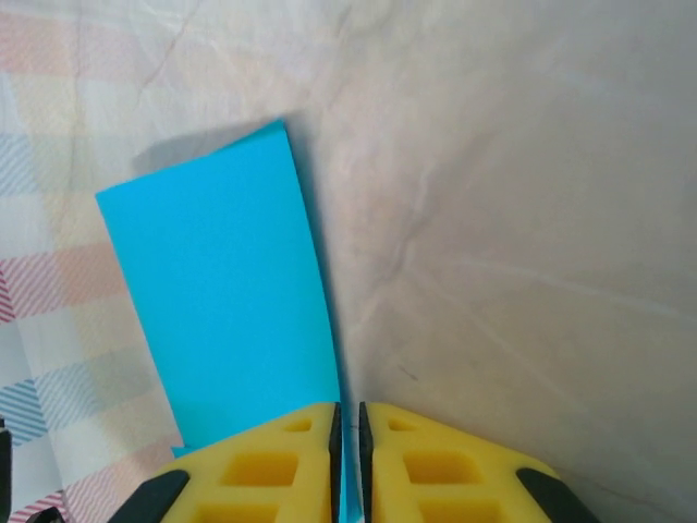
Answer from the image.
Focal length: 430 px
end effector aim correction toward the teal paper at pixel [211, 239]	Left: 3.6 cm / up: 2.9 cm.
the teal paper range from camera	11.1 cm.
